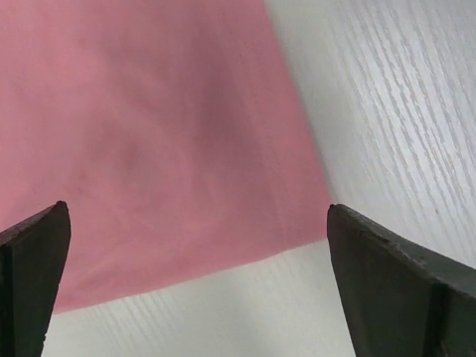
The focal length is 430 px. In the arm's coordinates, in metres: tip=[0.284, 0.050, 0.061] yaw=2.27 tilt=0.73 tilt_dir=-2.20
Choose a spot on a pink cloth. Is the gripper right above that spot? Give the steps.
Pink cloth: at (37, 65)
Going straight down, the gripper lands at: (221, 182)
Offset right in the picture: about -0.087 m
Offset up in the picture: about 0.051 m
Picture right, in the arm's axes = (cos(yaw), sin(yaw)) = (cos(2.27), sin(2.27)) = (-0.644, 0.765)
Picture up, in the arm's axes = (-sin(yaw), cos(yaw)) = (-0.765, -0.644)
Move = offset right * picture right + offset up * picture up = -0.087 * (-0.644, 0.765) + 0.051 * (-0.765, -0.644) = (0.017, -0.099) m
New position = tip + move = (0.284, 0.050) + (0.017, -0.099) = (0.301, -0.049) m
Distance to move = sqrt(0.017^2 + (-0.099)^2) = 0.100 m
Lined up (within 0.02 m)? 0.100 >= 0.02, so no
